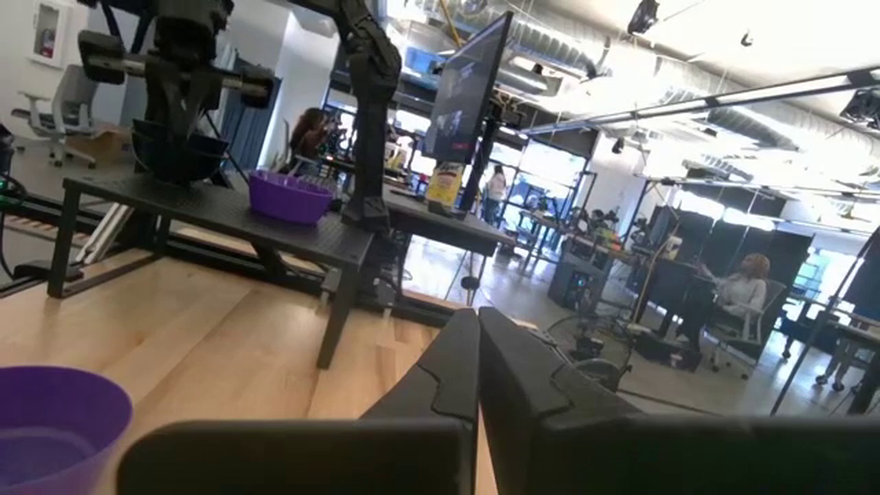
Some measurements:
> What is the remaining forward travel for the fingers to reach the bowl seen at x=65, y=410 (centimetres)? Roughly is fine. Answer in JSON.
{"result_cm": 16}
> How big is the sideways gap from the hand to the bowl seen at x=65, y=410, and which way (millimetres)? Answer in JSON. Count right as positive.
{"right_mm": -273}
